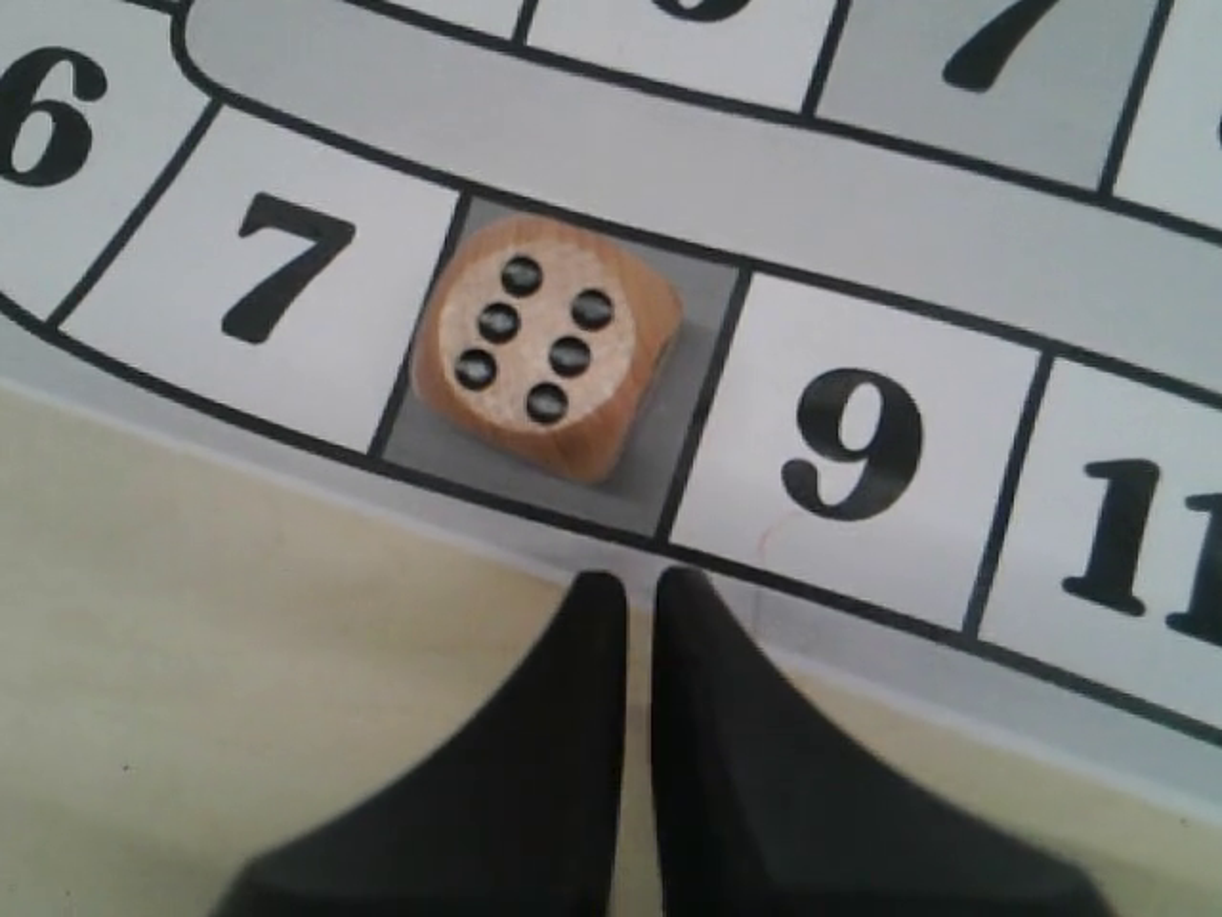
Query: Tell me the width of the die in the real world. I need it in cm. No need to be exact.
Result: 3 cm
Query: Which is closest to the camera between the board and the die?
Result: the die
